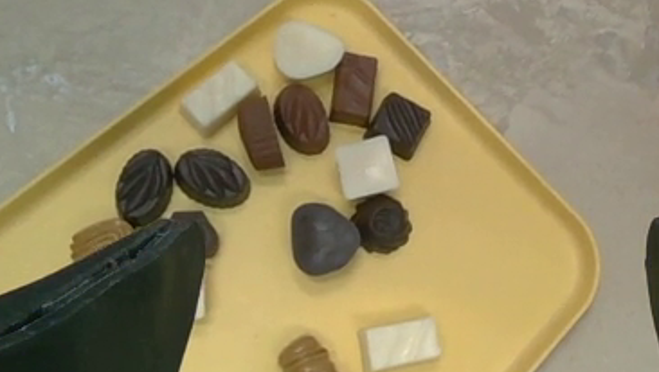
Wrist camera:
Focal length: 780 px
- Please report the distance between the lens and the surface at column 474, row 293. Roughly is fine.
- 0.38m.
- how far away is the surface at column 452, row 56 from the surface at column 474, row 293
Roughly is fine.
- 0.13m.
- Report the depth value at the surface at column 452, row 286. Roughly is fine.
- 0.38m.
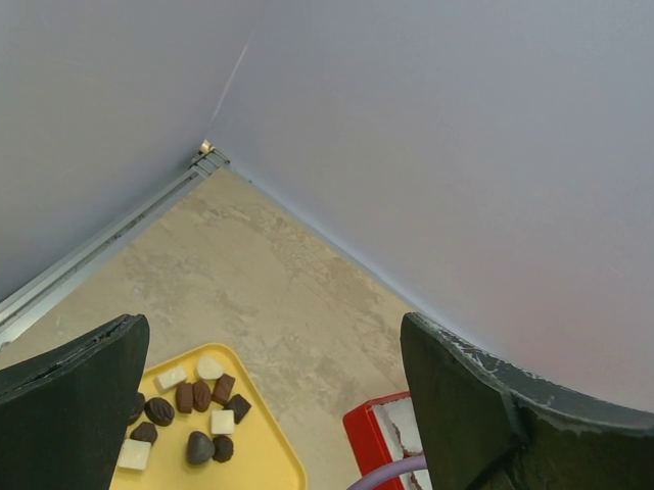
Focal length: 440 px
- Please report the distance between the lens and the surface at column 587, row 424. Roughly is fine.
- 0.06m.
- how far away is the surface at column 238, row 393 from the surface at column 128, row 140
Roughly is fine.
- 0.35m.
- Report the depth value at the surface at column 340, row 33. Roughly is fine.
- 0.65m.
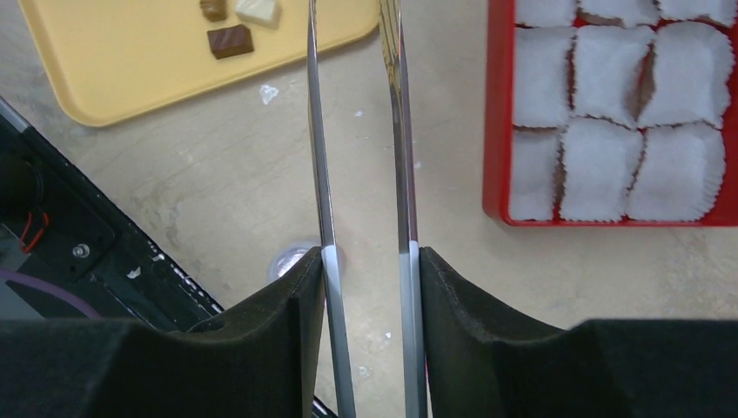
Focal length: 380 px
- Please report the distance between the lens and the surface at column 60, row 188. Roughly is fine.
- 0.35m.
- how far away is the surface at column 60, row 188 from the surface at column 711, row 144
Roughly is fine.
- 0.59m.
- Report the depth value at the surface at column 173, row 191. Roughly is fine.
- 0.36m.
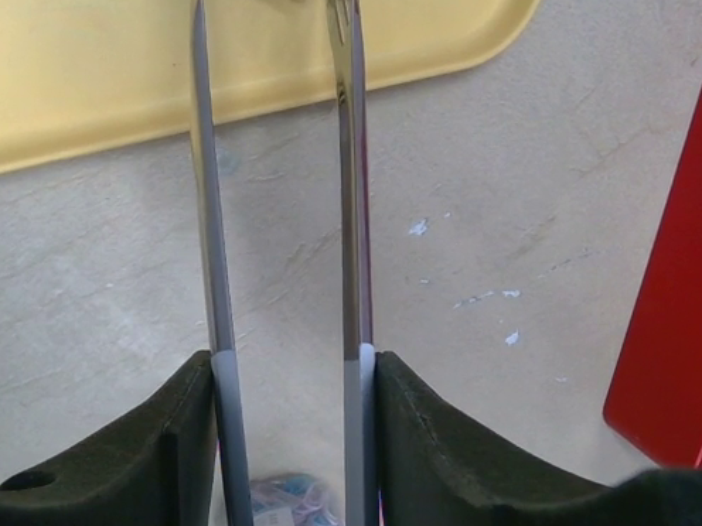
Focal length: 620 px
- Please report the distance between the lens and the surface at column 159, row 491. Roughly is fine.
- 0.07m.
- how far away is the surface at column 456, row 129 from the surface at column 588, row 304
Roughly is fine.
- 0.11m.
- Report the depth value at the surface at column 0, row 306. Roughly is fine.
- 0.21m.
